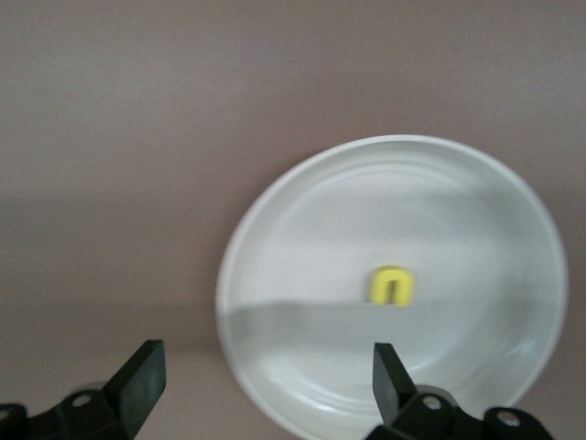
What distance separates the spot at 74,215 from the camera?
220 mm
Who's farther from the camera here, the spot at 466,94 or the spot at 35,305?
the spot at 35,305
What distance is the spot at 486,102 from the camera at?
203 mm
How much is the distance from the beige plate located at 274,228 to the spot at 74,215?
127 mm
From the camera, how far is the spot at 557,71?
199 mm
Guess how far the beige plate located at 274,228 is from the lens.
208 mm
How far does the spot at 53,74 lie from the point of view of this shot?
203 mm
